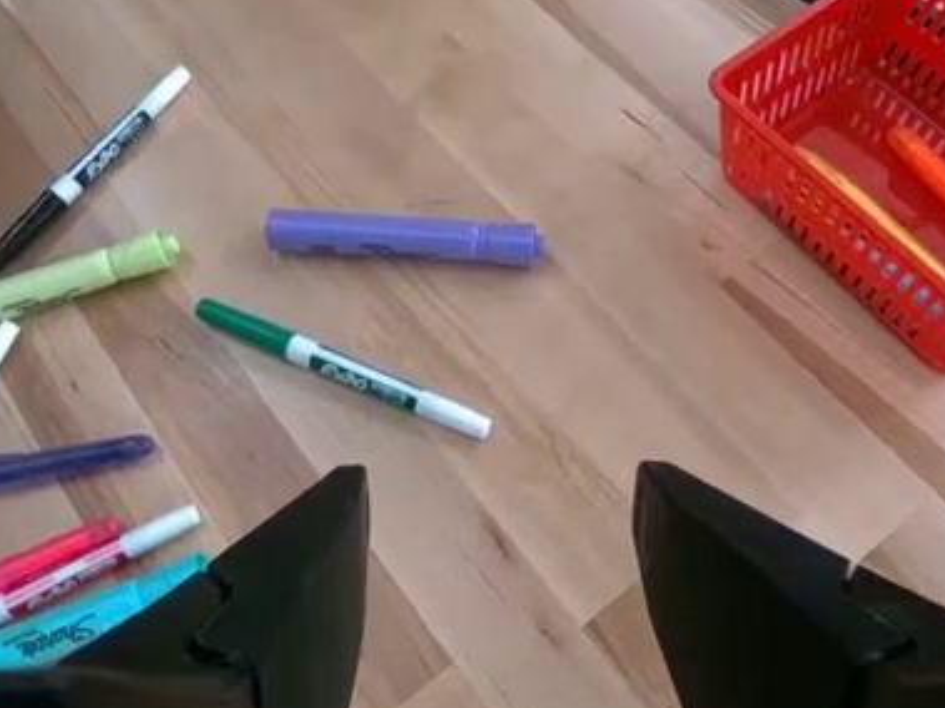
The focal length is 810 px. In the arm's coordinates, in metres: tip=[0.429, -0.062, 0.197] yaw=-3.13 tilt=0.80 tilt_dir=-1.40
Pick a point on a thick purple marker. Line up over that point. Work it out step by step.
Thick purple marker: at (407, 235)
Going straight down, the gripper lands at: (556, 638)
Gap right in the image ≈ -0.052 m
Gap up in the image ≈ 0.163 m
Image right, in the arm's axes = (cos(yaw), sin(yaw)) = (cos(-3.13), sin(-3.13)) = (-1.000, -0.012)
Image up, in the arm's axes = (-sin(yaw), cos(yaw)) = (0.012, -1.000)
Move = gap right · image right + gap up · image up = -0.052 · (-1.000, -0.012) + 0.163 · (0.012, -1.000) = (0.054, -0.162) m
Goal = tip + move = (0.429, -0.062) + (0.054, -0.162) = (0.483, -0.224) m
Distance to move = √(0.054² + (-0.162)²) = 0.171 m
Lined up to begin with (within 0.02 m)? 0.171 ≥ 0.02, so no
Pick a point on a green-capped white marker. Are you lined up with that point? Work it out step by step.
Green-capped white marker: at (347, 370)
Going straight down, the gripper lands at: (556, 638)
Gap right in the image ≈ -0.078 m
Gap up in the image ≈ 0.104 m
Image right, in the arm's axes = (cos(yaw), sin(yaw)) = (cos(-3.13), sin(-3.13)) = (-1.000, -0.012)
Image up, in the arm's axes = (-sin(yaw), cos(yaw)) = (0.012, -1.000)
Move = gap right · image right + gap up · image up = -0.078 · (-1.000, -0.012) + 0.104 · (0.012, -1.000) = (0.079, -0.103) m
Goal = tip + move = (0.429, -0.062) + (0.079, -0.103) = (0.508, -0.165) m
Distance to move = √(0.079² + (-0.103)²) = 0.130 m
Lined up (within 0.02 m)? 0.130 ≥ 0.02, so no
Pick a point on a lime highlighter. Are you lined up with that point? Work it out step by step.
Lime highlighter: at (41, 290)
Going straight down, the gripper lands at: (556, 638)
Gap right in the image ≈ -0.216 m
Gap up in the image ≈ 0.147 m
Image right, in the arm's axes = (cos(yaw), sin(yaw)) = (cos(-3.13), sin(-3.13)) = (-1.000, -0.012)
Image up, in the arm's axes = (-sin(yaw), cos(yaw)) = (0.012, -1.000)
Move = gap right · image right + gap up · image up = -0.216 · (-1.000, -0.012) + 0.147 · (0.012, -1.000) = (0.218, -0.144) m
Goal = tip + move = (0.429, -0.062) + (0.218, -0.144) = (0.647, -0.206) m
Distance to move = √(0.218² + (-0.144)²) = 0.261 m
Lined up (within 0.02 m)? 0.261 ≥ 0.02, so no
